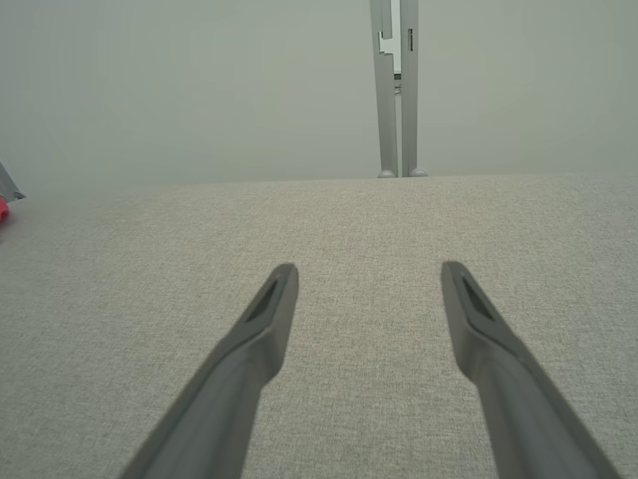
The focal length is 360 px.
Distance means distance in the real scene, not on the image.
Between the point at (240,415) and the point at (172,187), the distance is 50.7 cm.
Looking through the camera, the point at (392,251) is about 30.8 cm away.
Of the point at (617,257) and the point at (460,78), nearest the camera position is the point at (617,257).
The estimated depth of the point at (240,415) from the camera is 6.9 cm.
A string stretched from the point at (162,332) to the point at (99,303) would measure 8.1 cm.
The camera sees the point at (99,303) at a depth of 31.4 cm.
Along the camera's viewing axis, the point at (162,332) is 27.3 cm out.
